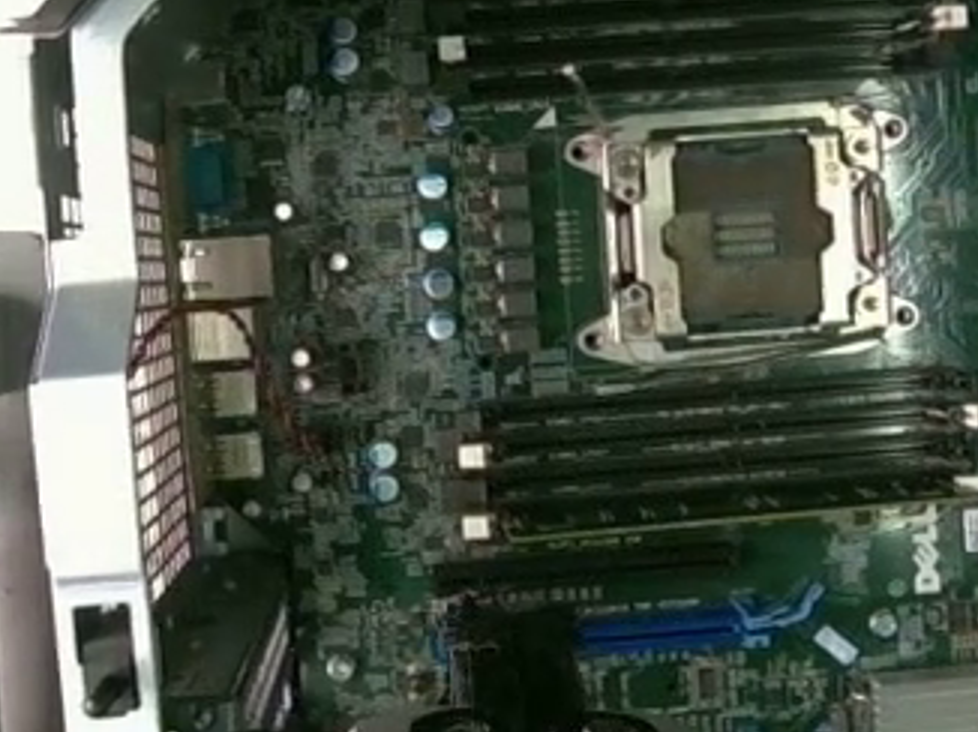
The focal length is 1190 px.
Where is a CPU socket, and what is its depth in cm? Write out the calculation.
Position in the image: (742, 235)
Edge pixels: (604, 243), (885, 225)
Size in the image = sqrt((885 - 604)^2 + (243 - 225)^2) = 282 px
Actual size ≈ 8.4 cm
Depth = focal length * actual size / size in the image = 1190 * 8.4 / 282 = 35.4 cm
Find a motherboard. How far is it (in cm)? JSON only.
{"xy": [724, 295], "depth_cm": 34.8}
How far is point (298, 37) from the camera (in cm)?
34.8
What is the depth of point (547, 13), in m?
0.34
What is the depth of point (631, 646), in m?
0.35
